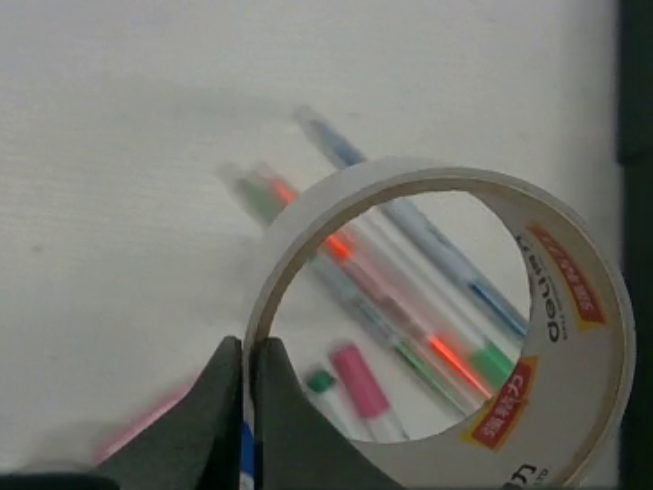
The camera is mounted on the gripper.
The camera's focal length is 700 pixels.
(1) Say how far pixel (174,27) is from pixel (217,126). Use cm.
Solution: My estimate is 4.5 cm.
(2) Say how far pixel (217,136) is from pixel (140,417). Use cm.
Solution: My estimate is 20.5 cm.
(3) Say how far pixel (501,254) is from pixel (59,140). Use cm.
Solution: My estimate is 19.2 cm.
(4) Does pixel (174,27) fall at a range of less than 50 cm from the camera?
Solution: Yes.
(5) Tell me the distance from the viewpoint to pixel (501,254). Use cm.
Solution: Roughly 30.7 cm from the viewpoint.
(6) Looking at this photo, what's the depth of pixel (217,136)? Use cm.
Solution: Somewhere near 29.0 cm.
